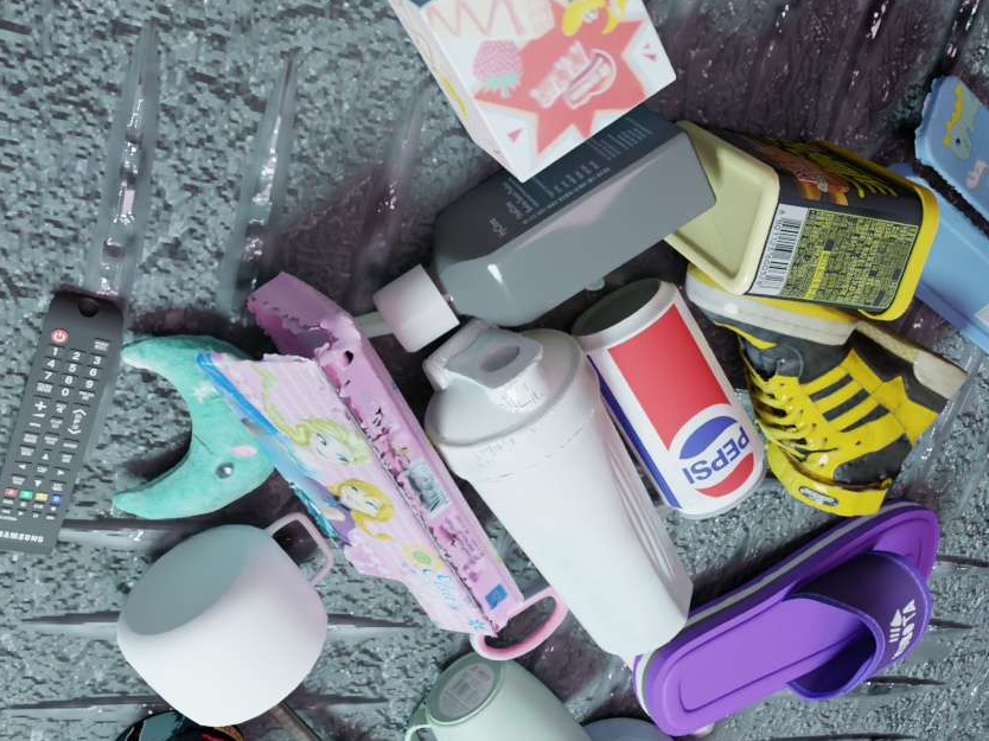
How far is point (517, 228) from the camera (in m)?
0.539
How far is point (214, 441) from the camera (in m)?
0.548
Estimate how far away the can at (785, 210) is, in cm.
59.1
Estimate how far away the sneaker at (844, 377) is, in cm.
68.0
